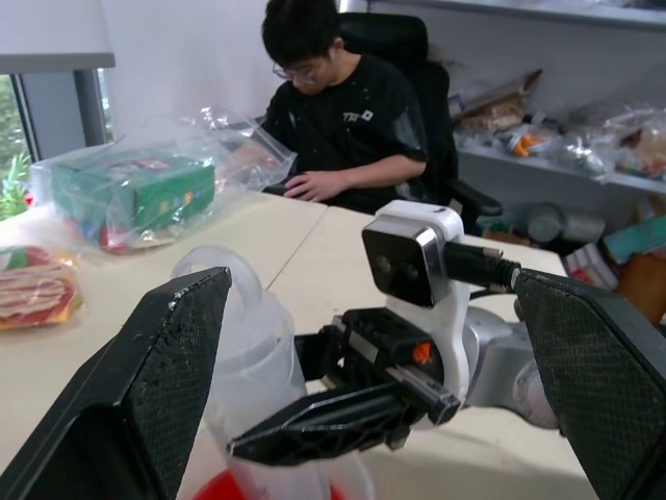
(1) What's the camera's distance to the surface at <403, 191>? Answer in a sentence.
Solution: The camera sees the surface at <403, 191> at a depth of 45.1 inches.
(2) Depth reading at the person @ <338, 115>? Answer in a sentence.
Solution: From the viewpoint of this photo, the person @ <338, 115> is 42.1 inches away.
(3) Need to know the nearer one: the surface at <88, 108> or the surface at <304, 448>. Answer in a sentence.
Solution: In the depth comparison of the surface at <88, 108> and the surface at <304, 448>, the closer one is the surface at <304, 448>.
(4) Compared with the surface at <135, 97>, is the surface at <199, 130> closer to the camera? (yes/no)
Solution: Yes
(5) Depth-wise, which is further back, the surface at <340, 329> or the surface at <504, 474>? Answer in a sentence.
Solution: Ranking the surface at <340, 329> and the surface at <504, 474> by depth, the farther comes out as the surface at <504, 474>.
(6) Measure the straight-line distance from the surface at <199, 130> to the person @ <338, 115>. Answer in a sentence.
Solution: Measured in 3D, the distance from the surface at <199, 130> to the person @ <338, 115> is 20.7 inches.
